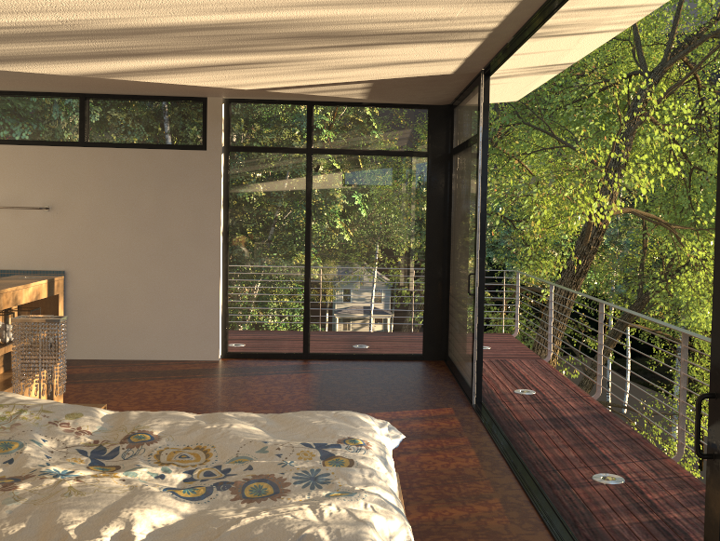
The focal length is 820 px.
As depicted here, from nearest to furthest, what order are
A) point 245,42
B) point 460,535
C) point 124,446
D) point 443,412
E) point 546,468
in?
point 124,446, point 460,535, point 245,42, point 546,468, point 443,412

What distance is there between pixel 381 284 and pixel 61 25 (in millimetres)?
4987

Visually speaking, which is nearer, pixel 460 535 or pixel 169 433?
pixel 169 433

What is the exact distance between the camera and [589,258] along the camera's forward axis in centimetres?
1106

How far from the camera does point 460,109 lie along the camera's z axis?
7.12 meters

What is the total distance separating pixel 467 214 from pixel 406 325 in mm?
1772

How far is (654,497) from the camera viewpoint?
4.16m

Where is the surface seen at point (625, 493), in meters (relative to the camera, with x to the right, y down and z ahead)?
(1.38, 1.16, 4.23)

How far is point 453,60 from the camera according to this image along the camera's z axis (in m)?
5.33

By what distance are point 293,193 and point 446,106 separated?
1693 millimetres

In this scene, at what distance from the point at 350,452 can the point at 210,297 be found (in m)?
5.18

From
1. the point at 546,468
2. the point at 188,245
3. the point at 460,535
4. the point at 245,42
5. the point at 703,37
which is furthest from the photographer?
the point at 703,37

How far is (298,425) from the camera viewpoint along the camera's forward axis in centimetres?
329

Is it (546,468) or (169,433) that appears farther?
(546,468)

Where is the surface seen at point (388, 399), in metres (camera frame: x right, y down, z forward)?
(0.22, 0.99, 6.35)

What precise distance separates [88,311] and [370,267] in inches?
105

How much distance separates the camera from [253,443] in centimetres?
299

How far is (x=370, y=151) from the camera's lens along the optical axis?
7900mm

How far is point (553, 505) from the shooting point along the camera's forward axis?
4036 mm

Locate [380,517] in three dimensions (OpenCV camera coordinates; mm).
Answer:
(60, 697, 2349)

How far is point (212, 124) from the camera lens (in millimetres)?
7769

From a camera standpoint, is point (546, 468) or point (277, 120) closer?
point (546, 468)

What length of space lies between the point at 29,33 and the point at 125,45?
485mm
